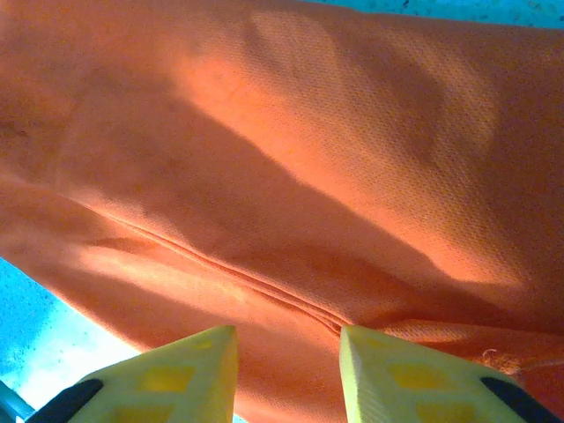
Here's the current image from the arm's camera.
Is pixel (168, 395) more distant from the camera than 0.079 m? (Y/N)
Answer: N
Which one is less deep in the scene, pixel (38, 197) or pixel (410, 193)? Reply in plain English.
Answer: That would be pixel (410, 193).
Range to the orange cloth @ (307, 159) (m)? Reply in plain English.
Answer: It's roughly 0.148 m from the lens.
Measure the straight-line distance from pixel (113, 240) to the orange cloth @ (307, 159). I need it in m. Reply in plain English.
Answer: That's roughly 0.150 m.
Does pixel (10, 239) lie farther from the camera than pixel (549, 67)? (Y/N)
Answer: Y
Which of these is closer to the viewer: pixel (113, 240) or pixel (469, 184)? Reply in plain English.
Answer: Pixel (469, 184) is closer to the camera.
